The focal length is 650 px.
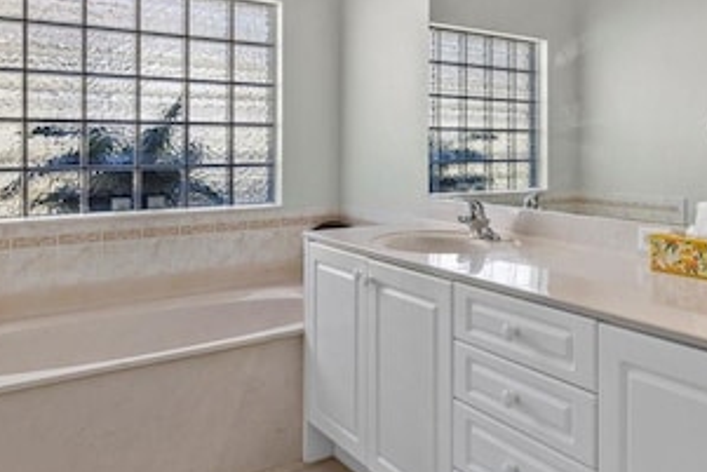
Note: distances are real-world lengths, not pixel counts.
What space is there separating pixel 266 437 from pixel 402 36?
1.75 meters

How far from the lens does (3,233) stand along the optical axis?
10.0 ft

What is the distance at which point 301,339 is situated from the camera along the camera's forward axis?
280cm

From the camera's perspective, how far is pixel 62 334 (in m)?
3.02

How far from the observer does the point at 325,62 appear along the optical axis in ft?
11.5

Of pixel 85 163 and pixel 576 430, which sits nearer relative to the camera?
pixel 576 430

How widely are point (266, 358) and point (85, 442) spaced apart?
61 cm

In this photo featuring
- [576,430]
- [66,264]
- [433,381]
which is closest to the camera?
[576,430]

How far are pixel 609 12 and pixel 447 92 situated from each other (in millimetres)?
866

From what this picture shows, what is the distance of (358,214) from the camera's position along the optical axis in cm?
345

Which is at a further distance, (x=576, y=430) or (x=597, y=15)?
(x=597, y=15)

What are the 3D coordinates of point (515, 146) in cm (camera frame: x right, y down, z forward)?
(63, -34, 241)

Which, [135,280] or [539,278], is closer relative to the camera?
[539,278]

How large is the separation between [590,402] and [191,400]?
65.9 inches

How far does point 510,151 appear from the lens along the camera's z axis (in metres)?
2.43

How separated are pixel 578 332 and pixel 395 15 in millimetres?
2047

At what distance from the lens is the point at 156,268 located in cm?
332

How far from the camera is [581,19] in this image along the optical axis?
203 cm

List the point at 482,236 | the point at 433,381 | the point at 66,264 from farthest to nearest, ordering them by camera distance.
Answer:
the point at 66,264, the point at 482,236, the point at 433,381

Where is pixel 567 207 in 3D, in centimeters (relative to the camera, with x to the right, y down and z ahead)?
(75, -9, 220)

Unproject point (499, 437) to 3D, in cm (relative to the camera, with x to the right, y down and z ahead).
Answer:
(38, 50, 168)

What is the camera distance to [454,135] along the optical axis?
8.70 ft

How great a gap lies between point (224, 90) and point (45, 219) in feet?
3.10
